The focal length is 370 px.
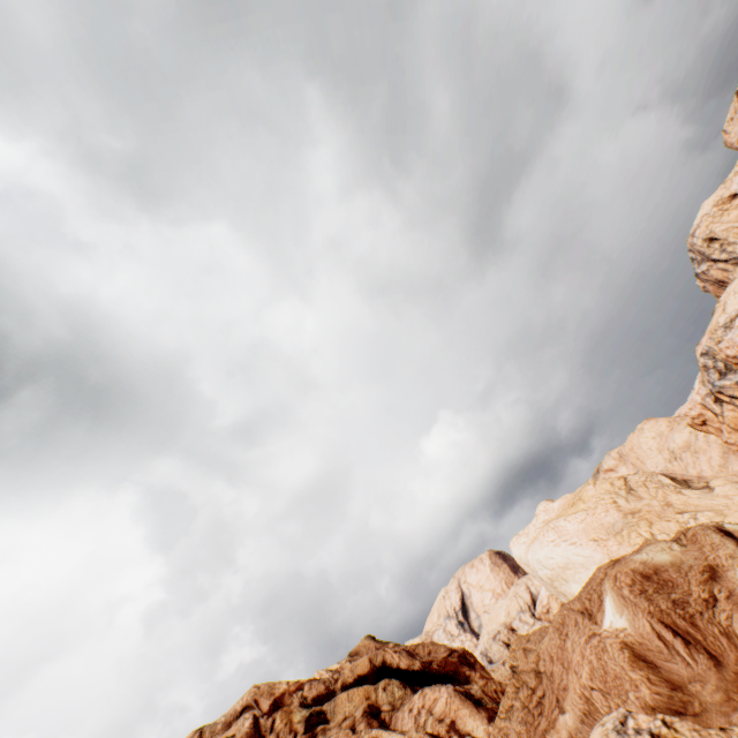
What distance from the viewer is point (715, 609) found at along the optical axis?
17.2m

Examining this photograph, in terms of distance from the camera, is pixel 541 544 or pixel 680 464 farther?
pixel 680 464

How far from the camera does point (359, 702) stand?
28.1m

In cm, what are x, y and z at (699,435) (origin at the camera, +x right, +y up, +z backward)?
(4893, -982, -5466)

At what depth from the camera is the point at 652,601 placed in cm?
1819

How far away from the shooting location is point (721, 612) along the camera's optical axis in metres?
17.0

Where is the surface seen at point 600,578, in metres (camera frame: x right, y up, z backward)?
(13.63, -12.34, -21.75)

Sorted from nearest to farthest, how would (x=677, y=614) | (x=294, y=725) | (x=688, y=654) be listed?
(x=688, y=654) → (x=677, y=614) → (x=294, y=725)

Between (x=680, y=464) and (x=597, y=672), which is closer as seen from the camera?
(x=597, y=672)

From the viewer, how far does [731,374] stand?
4528 centimetres

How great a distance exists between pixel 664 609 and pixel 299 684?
27003mm

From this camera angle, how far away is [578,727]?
17641 millimetres

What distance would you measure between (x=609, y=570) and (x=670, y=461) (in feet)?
167

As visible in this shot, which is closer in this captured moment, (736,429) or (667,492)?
(667,492)

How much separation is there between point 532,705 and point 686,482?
63.4 ft

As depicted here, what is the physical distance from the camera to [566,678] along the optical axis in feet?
63.0

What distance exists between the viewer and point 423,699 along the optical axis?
1061 inches

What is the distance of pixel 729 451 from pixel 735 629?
46321 millimetres

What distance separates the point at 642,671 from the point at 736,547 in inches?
327

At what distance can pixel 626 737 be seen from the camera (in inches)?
591

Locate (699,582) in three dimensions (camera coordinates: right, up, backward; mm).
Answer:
(16605, -10751, -18547)

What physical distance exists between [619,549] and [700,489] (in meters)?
7.25

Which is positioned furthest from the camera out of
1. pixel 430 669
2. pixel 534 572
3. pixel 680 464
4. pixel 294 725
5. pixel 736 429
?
pixel 680 464
